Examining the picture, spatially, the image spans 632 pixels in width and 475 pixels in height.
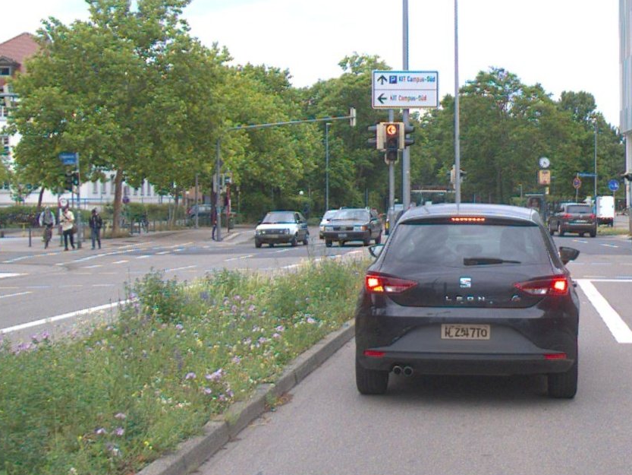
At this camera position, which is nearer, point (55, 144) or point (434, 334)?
point (434, 334)

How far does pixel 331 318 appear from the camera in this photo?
13.1 m

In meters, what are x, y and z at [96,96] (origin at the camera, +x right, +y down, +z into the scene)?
(-10.39, -6.45, 60.58)

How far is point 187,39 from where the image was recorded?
61416 mm

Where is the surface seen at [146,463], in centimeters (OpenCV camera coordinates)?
(-90, 116, 681)

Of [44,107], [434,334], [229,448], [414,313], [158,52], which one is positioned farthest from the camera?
[158,52]

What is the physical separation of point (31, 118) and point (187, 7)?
9481 millimetres

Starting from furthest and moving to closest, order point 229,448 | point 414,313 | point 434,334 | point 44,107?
point 44,107 → point 414,313 → point 434,334 → point 229,448

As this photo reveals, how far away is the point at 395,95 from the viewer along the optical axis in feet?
106

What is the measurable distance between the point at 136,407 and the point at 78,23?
5951cm

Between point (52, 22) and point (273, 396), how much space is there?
55.9 meters

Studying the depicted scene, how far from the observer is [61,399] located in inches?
284

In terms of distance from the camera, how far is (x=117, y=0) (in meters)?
65.5

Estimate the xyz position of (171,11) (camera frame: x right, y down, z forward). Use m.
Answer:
(-7.37, -11.09, 64.40)

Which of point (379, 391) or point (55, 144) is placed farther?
point (55, 144)

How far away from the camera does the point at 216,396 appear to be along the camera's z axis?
819 cm

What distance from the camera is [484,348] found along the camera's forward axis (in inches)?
335

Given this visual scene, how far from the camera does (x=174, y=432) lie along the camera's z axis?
707 centimetres

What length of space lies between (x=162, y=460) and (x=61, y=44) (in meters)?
58.5

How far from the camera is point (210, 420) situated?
7.56 metres

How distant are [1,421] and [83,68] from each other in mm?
57952

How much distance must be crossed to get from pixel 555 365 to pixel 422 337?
97 cm

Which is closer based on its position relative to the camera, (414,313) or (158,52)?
(414,313)
